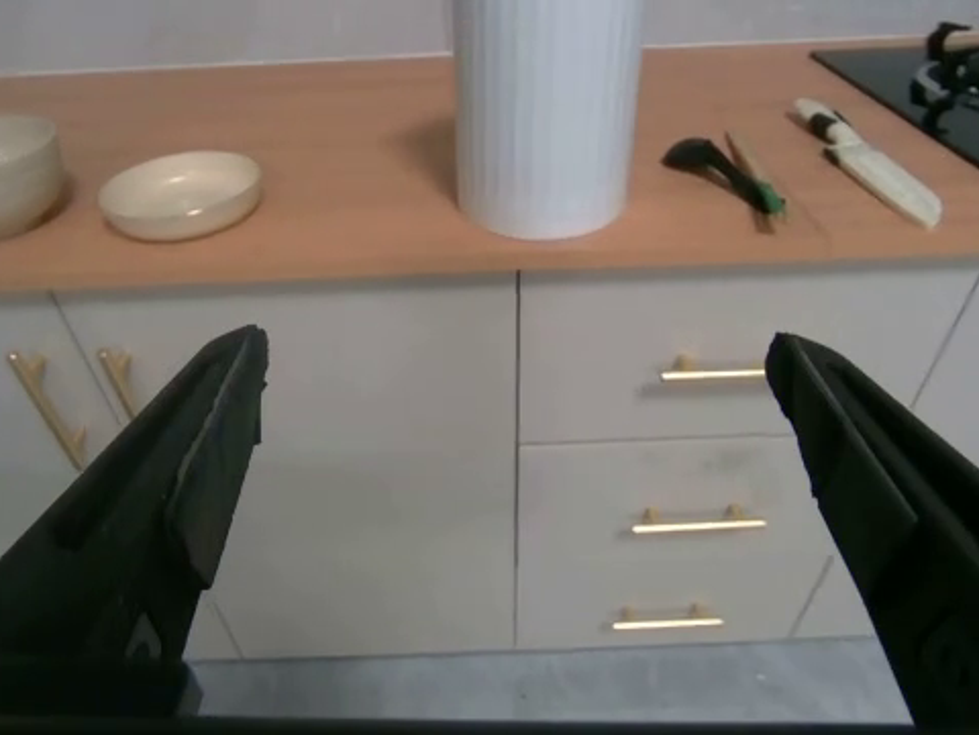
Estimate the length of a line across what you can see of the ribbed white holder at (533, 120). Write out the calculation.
Physical span: about 12.0 cm
Edges: (457, 120), (633, 120)
Span in the image = 633 - 457 = 176 px
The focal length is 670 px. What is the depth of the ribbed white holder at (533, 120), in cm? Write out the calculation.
Depth = focal length * physical span / span in the image = 670 * 12.0 / 176 = 45.7 cm
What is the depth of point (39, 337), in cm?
53.6
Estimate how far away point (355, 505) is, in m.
0.668
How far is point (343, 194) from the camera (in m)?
0.552
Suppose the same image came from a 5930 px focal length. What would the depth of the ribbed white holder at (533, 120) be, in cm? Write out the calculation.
Depth = focal length * physical span / span in the image = 5930 * 12.0 / 176 = 404.3 cm
